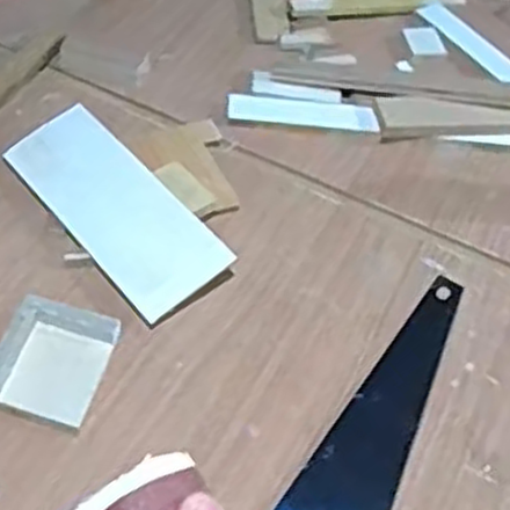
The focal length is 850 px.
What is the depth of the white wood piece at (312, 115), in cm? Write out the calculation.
Endpoints: (226, 106), (378, 119)
Actual span ≈ 20.1 cm
Apparent span = √((378 − 226)² + (119 − 106)²) = 153 px
Distance from the camera = focal length × actual span ÷ apparent span = 850 × 20.1 ÷ 153 = 111.7 cm
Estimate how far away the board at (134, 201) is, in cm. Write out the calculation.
Endpoints: (44, 123), (194, 295)
Actual span ≈ 26.5 cm
Apparent span = √((194 − 44)² + (295 − 123)²) = 228 px
Distance from the camera = focal length × actual span ÷ apparent span = 850 × 26.5 ÷ 228 = 98.8 cm
